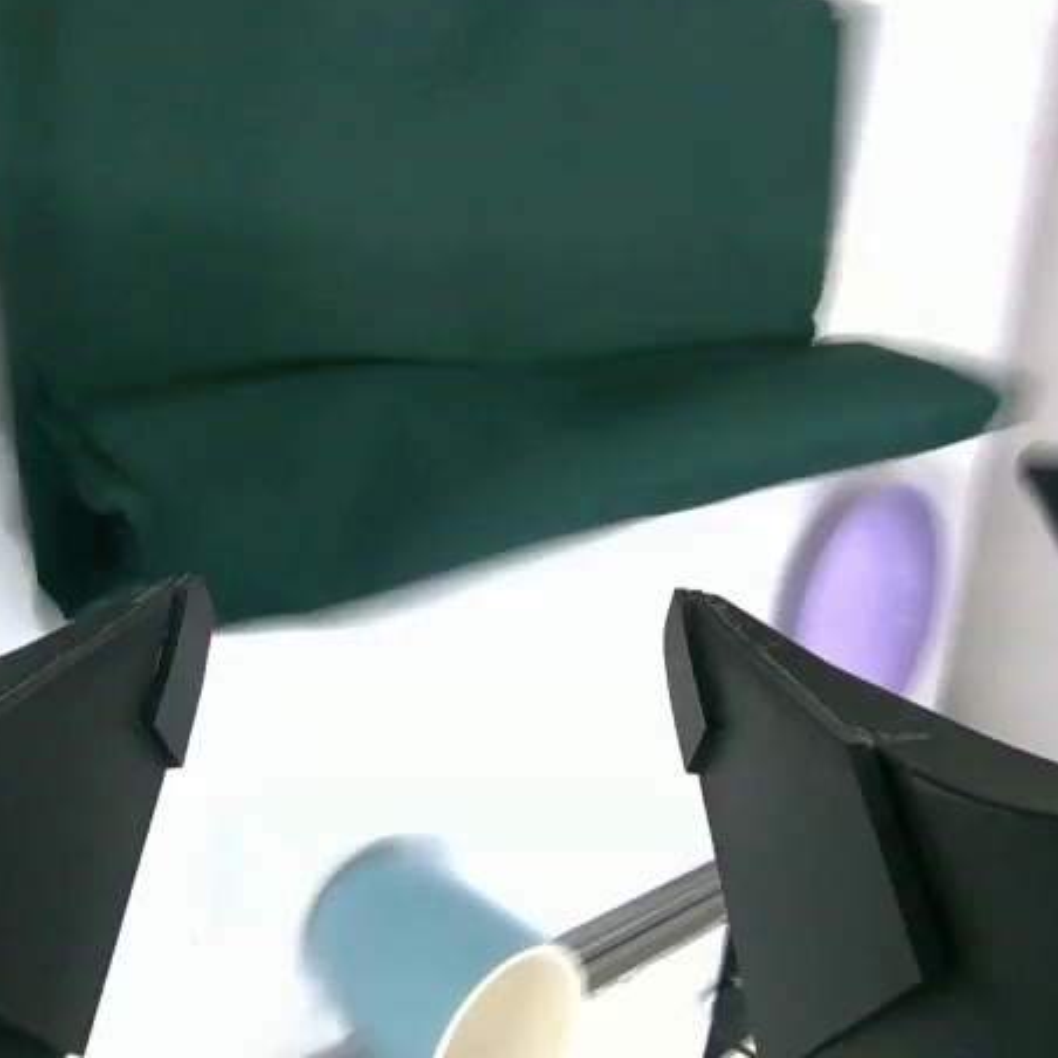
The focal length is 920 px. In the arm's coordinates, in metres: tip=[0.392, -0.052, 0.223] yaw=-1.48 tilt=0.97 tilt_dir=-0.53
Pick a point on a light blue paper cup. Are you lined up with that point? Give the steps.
Light blue paper cup: pixel (434, 974)
Going straight down, the gripper lands at: (71, 489)
Offset right in the picture: about 0.105 m
Offset up in the picture: about -0.187 m
Picture right, in the arm's axes = (cos(yaw), sin(yaw)) = (cos(-1.48), sin(-1.48)) = (0.091, -0.996)
Picture up, in the arm's axes = (-sin(yaw), cos(yaw)) = (0.996, 0.091)
Move = offset right * picture right + offset up * picture up = 0.105 * (0.091, -0.996) + (-0.187) * (0.996, 0.091) = (-0.177, -0.122) m
Goal = tip + move = (0.392, -0.052) + (-0.177, -0.122) = (0.215, -0.174) m
Length of the move = sqrt((-0.177)^2 + (-0.122)^2) = 0.215 m
Lined up (within 0.02 m)? 0.215 >= 0.02, so no
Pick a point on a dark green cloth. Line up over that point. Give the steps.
Dark green cloth: pixel (408, 249)
Going straight down, the gripper lands at: (71, 489)
Offset right in the picture: about 0.135 m
Offset up in the picture: about 0.086 m
Picture right, in the arm's axes = (cos(yaw), sin(yaw)) = (cos(-1.48), sin(-1.48)) = (0.091, -0.996)
Picture up, in the arm's axes = (-sin(yaw), cos(yaw)) = (0.996, 0.091)
Move = offset right * picture right + offset up * picture up = 0.135 * (0.091, -0.996) + 0.086 * (0.996, 0.091) = (0.098, -0.127) m
Goal = tip + move = (0.392, -0.052) + (0.098, -0.127) = (0.490, -0.179) m
Length of the move = sqrt(0.098^2 + (-0.127)^2) = 0.160 m
Lined up to begin with (within 0.02 m)? 0.160 >= 0.02, so no
